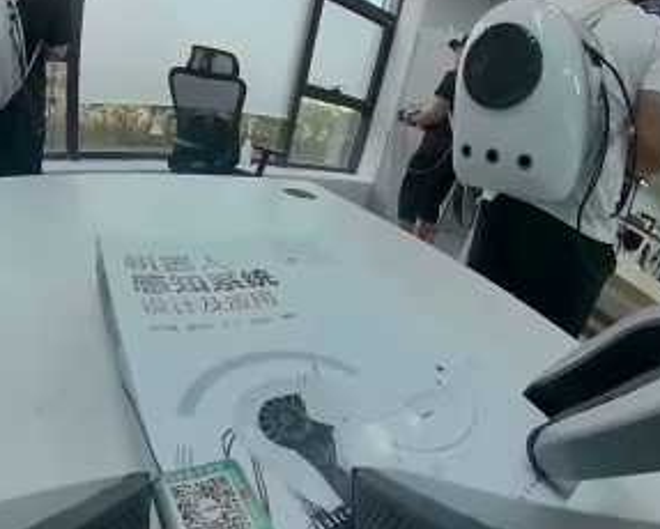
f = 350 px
**Looking at this photo, what's the depth of the surface at [352, 28], in cm? A rough figure will do. Spell it out.**
two hundred seventy-four centimetres

**distance from camera to the surface at [362, 371], in cm? A rough figure will do. Spell it out.**
fifteen centimetres

**Where along the depth axis is the surface at [449, 405], counting from the camera, in cm? A rough figure will do. Spell it out.**
seventeen centimetres

**Between the surface at [352, 28] and the surface at [33, 251], how far is it, in cm? A rough figure will do. Spell it out.**
three hundred twenty-six centimetres

**Please report the distance between the lens and the surface at [86, 152]. (Unit: cm) A rough figure will do. Spell it out.**
one hundred seventy-nine centimetres

**Depth reading at the surface at [334, 343], in cm? A rough figure will do. Spell it out.**
fifteen centimetres

